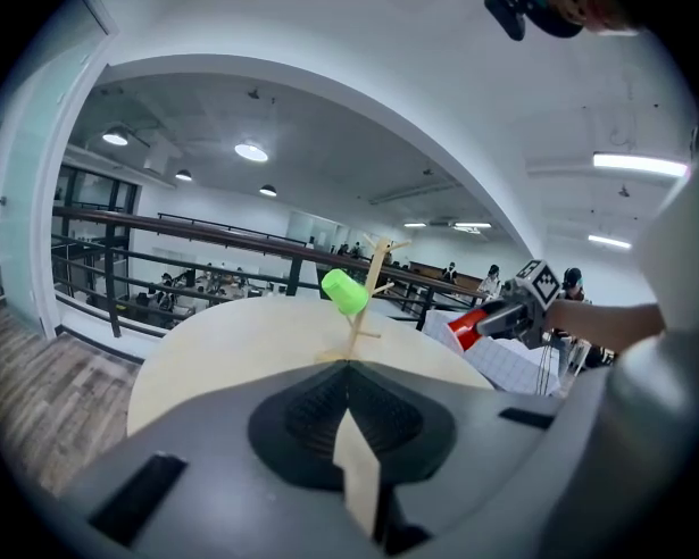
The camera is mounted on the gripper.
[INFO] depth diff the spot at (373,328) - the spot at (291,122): -1.907 m
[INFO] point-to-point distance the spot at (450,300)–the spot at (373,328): 2.582 m
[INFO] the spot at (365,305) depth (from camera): 0.370 m
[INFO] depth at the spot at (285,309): 0.673 m
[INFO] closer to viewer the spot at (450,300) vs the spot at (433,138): The spot at (433,138)
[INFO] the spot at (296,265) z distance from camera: 1.045 m
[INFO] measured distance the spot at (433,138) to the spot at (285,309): 1.666 m
